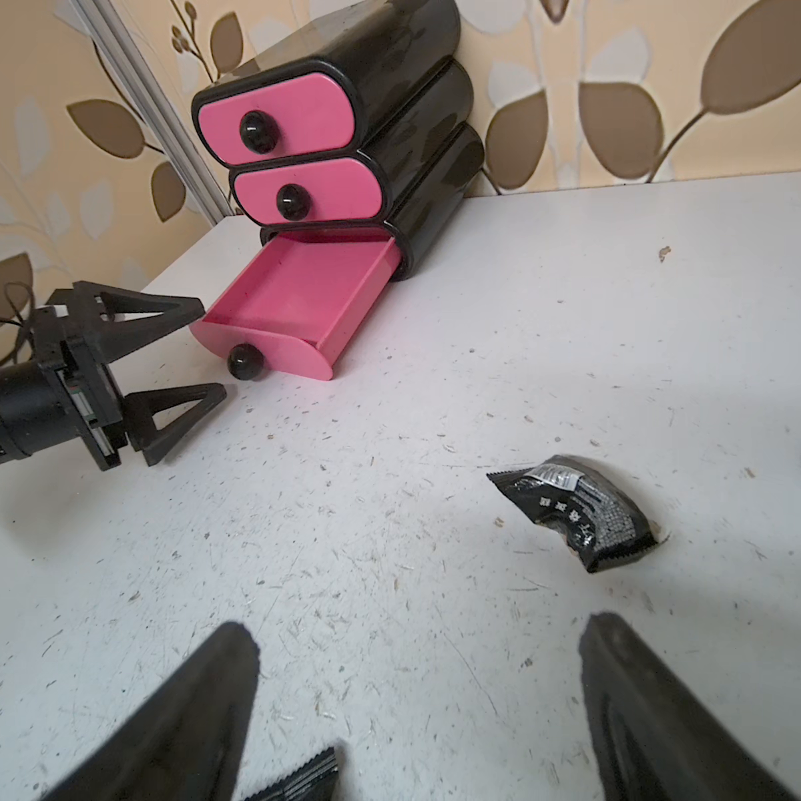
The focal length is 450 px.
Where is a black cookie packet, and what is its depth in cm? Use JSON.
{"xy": [562, 493], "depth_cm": 22.6}
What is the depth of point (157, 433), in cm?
36.7
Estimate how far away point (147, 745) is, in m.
0.06
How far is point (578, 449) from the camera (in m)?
0.27
